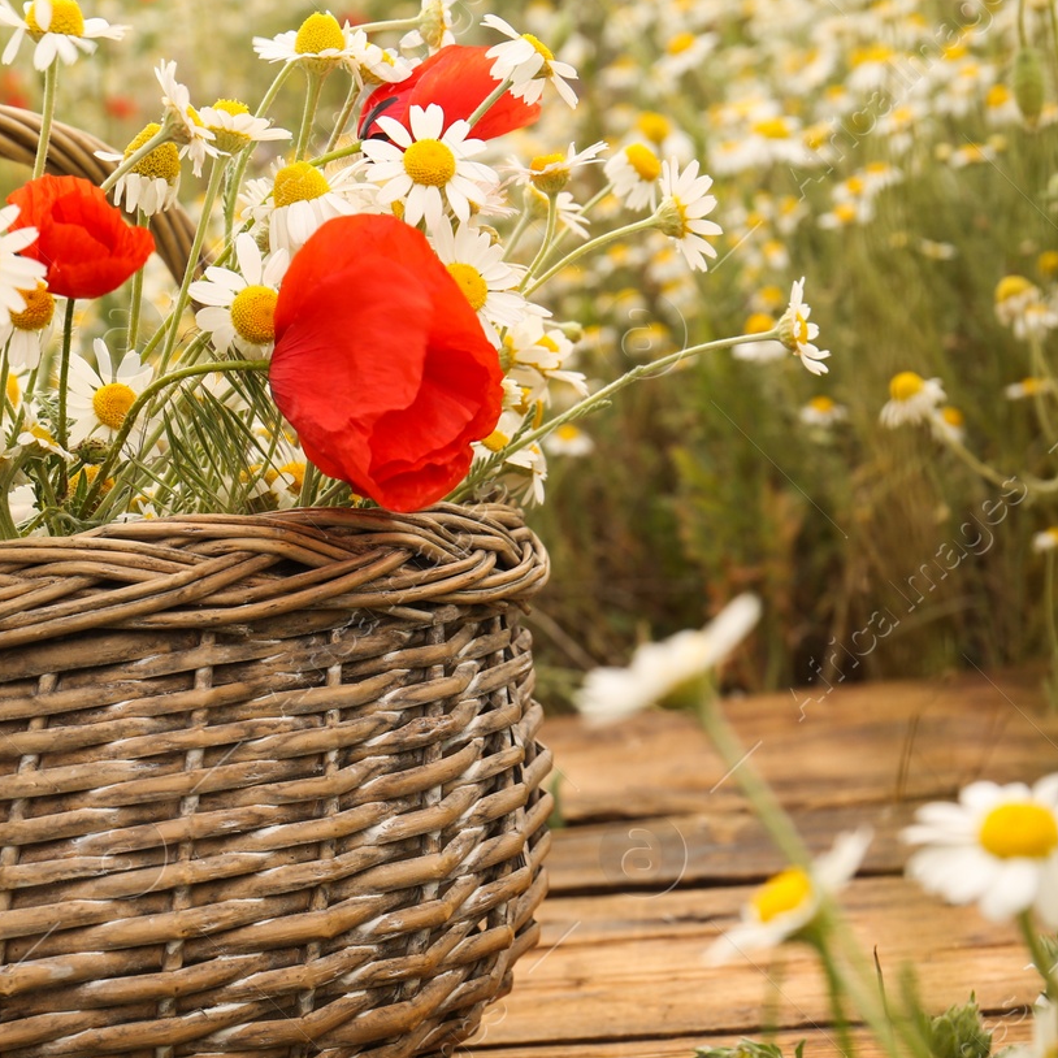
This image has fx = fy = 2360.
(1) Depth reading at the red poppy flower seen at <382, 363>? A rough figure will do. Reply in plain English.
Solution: Maybe 606 mm.
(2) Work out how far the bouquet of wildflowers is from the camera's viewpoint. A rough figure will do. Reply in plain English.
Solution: I'd estimate 629 mm.
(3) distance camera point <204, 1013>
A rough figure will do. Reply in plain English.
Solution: Estimated at 643 mm.
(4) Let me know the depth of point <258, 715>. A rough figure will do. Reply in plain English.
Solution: Close to 646 mm.
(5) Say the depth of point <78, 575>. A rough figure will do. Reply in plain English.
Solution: Point <78, 575> sits about 623 mm away.
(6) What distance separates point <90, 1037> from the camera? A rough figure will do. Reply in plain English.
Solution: About 634 mm.
